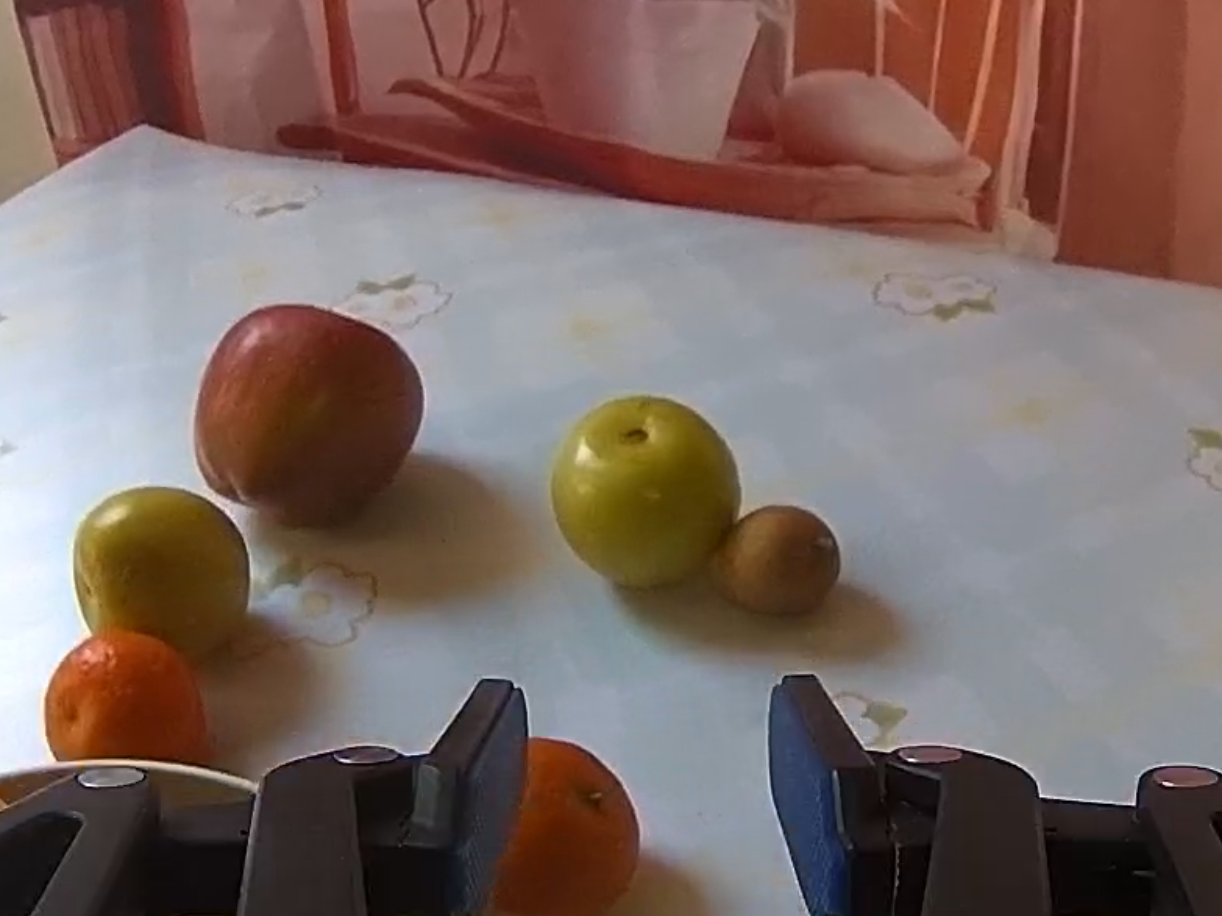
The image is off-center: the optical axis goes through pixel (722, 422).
Provide the 3D position vector of the red apple in the camera's frame, axes x right, y down, z forward, in mm.
=> (-90, -7, 298)
